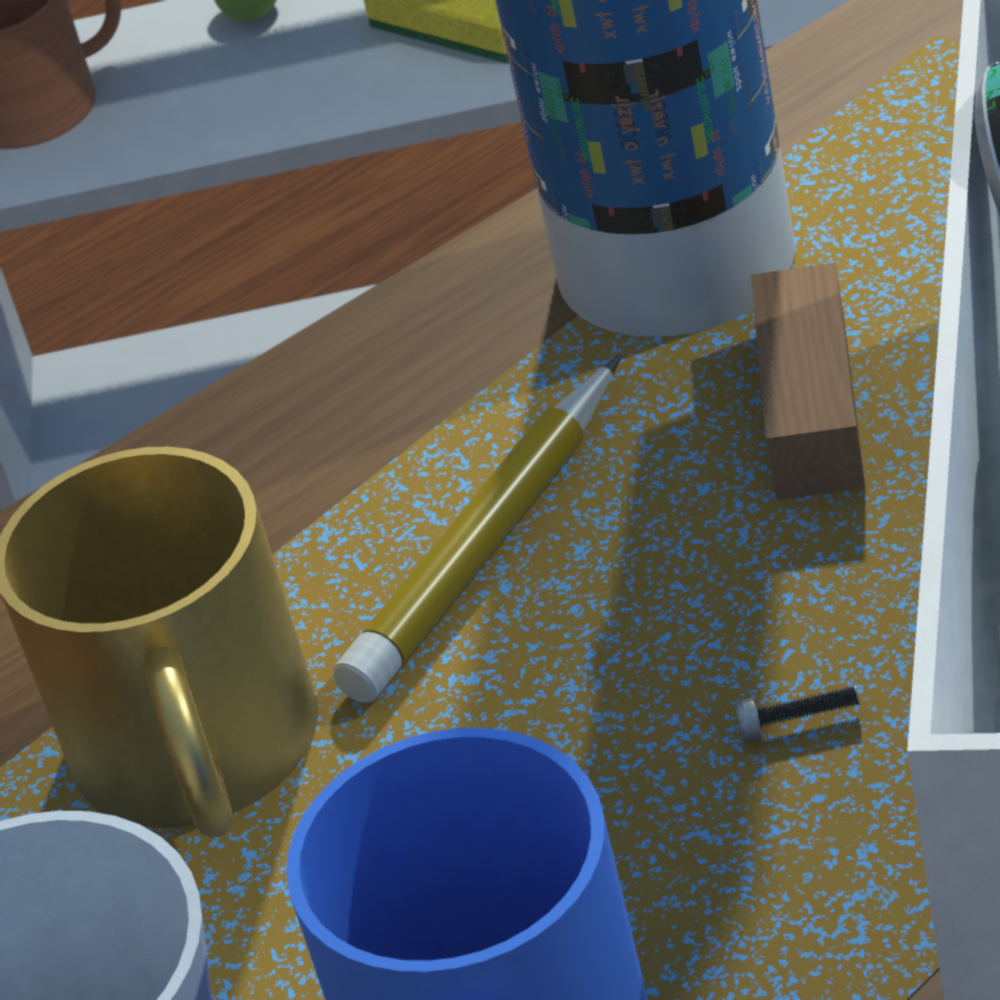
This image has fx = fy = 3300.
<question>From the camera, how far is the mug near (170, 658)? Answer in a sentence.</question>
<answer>The camera is separated from the mug near (170, 658) by 33.4 inches.</answer>
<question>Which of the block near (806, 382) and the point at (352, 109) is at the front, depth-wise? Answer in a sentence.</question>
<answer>In the depth comparison of the block near (806, 382) and the point at (352, 109), the closer one is the block near (806, 382).</answer>
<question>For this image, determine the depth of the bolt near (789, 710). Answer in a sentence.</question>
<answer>The distance between the camera and the bolt near (789, 710) comes out to 34.6 inches.</answer>
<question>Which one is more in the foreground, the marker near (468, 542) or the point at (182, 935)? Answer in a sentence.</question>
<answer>Of the marker near (468, 542) and the point at (182, 935), nearest the camera position is the point at (182, 935).</answer>
